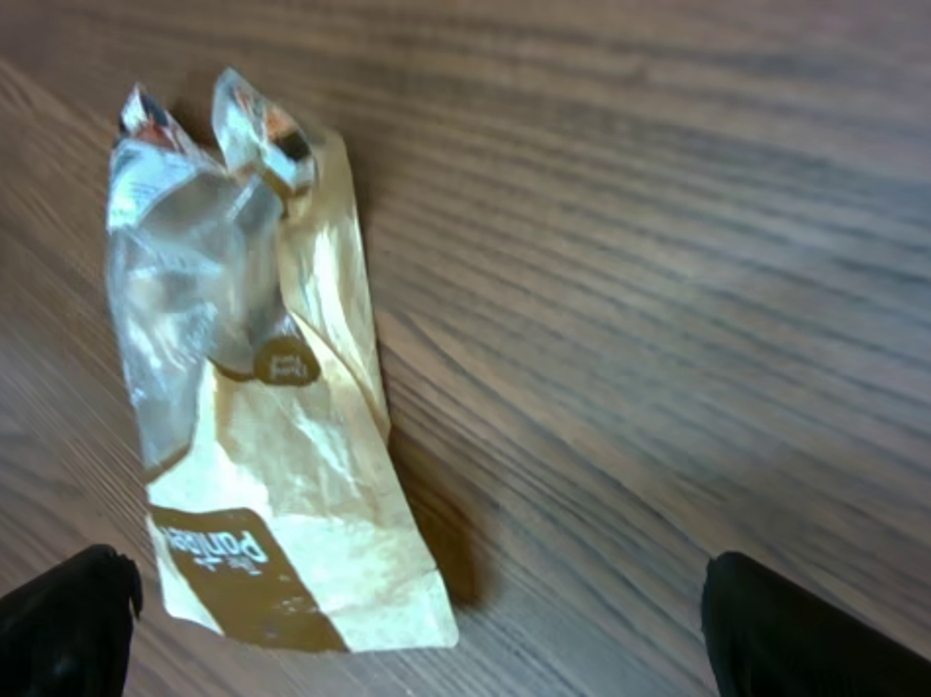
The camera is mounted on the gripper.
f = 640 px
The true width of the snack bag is 3.4 inches.
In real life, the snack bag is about 7.0 inches long.
